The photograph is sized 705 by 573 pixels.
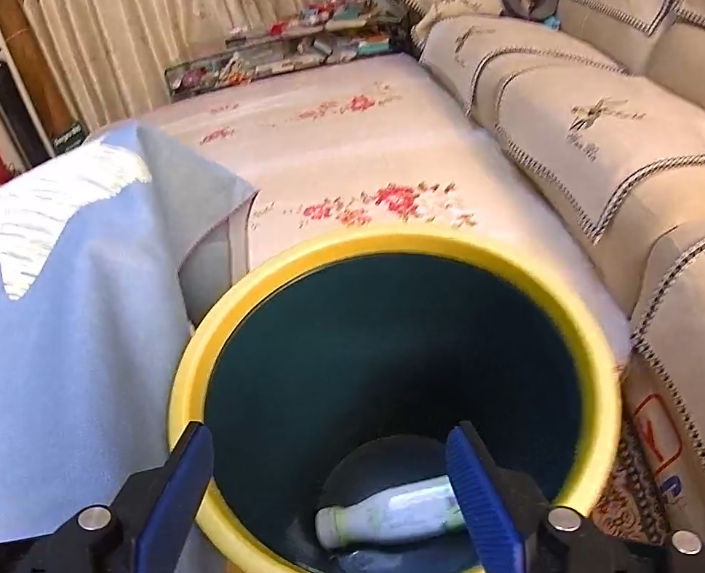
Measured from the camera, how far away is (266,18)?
2.342 metres

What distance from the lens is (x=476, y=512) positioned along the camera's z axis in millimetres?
88

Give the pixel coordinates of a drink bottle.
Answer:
(390,515)

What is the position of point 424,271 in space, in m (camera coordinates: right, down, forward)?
(0.048, -0.010, 0.299)

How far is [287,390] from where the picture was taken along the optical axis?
0.313 metres

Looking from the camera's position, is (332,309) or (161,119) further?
(161,119)

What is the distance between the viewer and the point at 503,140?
1.181 metres

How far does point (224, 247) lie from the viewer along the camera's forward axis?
48.0 cm

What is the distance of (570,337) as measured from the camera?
9.00 inches

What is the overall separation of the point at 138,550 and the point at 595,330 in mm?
232

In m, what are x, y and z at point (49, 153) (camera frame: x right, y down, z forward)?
(-1.711, -0.801, 2.056)

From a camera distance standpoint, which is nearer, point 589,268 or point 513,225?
point 589,268

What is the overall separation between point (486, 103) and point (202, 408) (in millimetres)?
1294

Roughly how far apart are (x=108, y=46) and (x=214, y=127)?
1241mm

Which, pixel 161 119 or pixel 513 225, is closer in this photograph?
pixel 513 225

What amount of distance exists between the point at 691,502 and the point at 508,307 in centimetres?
65.9

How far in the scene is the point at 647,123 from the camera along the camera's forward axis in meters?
0.763

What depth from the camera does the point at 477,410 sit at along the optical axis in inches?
13.45
